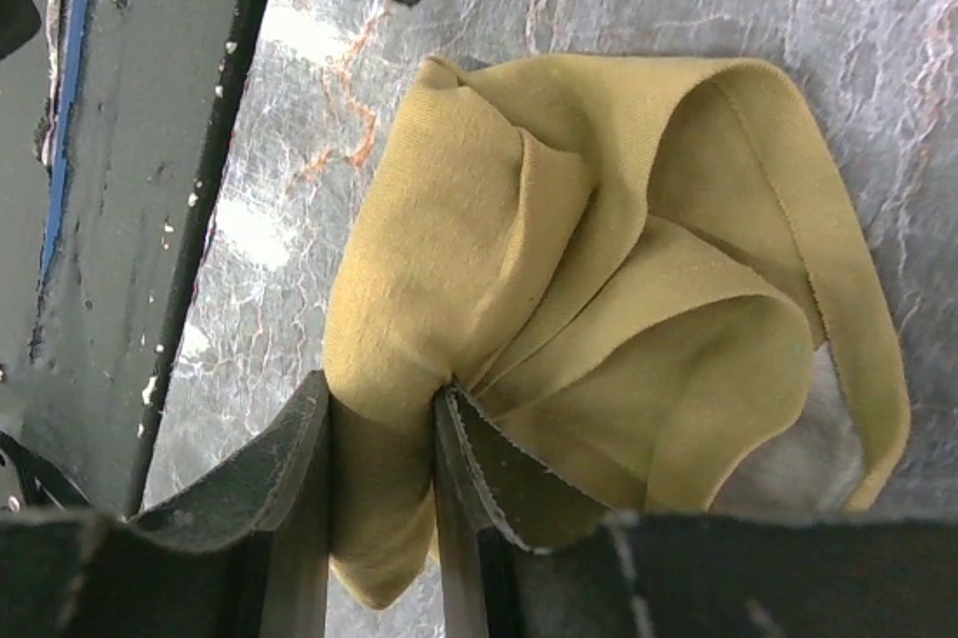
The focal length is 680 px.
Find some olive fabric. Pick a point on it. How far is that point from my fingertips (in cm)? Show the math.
Where the fingertips would meet: at (389, 395), depth: about 14.9 cm
Olive fabric: at (616, 245), depth: about 11.9 cm
Ahead = object depth - fingertip depth = 11.9 - 14.9 = -3.0 cm
Right of the fingertips: about 4.0 cm
Down from the fingertips: about -3.0 cm
Straight-line distance = sqrt(ahead^2 + right^2 + down^2) = sqrt((-3.0)^2 + 4.0^2 + (-3.0)^2) = 5.8 cm
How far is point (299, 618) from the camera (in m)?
0.084
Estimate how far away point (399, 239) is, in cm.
12.4
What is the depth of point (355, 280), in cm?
12.9
